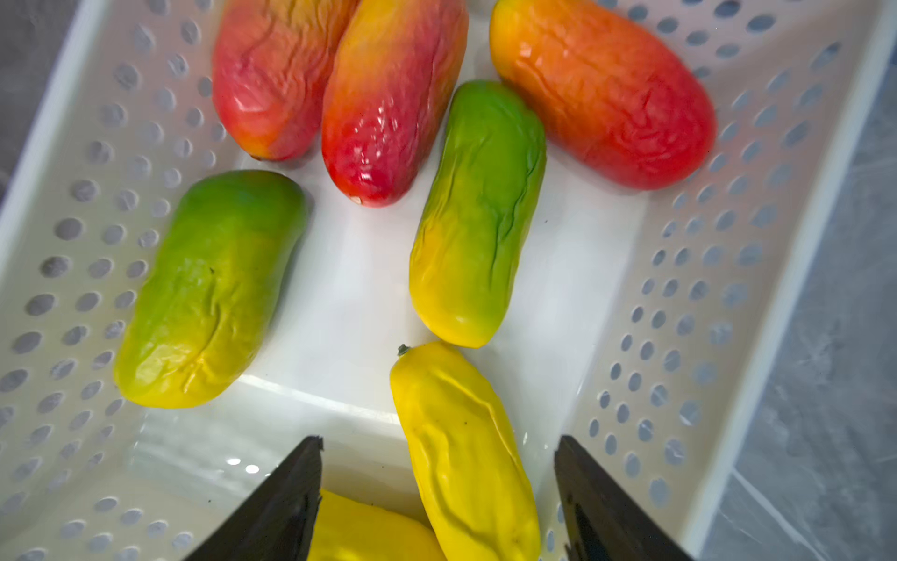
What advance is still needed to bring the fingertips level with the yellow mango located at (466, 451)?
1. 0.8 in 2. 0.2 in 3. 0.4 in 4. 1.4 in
4
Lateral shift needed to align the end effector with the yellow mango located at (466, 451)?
Right 0.5 in.
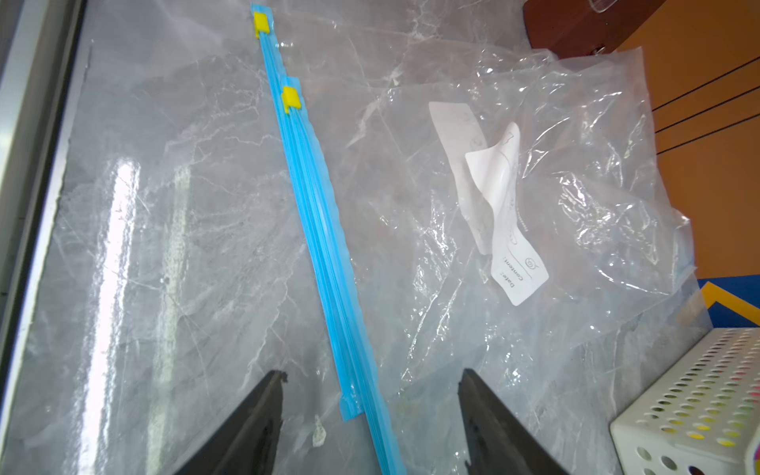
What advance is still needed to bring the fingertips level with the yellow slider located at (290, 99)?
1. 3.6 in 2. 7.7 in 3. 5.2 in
3
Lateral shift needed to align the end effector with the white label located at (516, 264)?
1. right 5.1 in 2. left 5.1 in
1
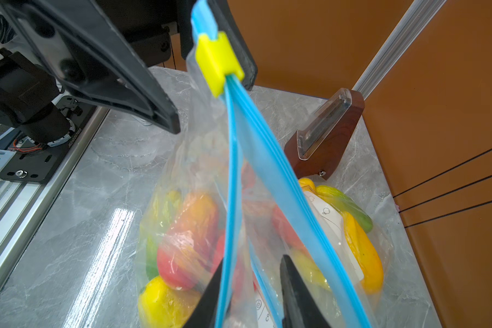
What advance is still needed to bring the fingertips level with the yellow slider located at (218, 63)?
0.7 in.
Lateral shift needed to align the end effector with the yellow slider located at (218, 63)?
Left 0.6 in.
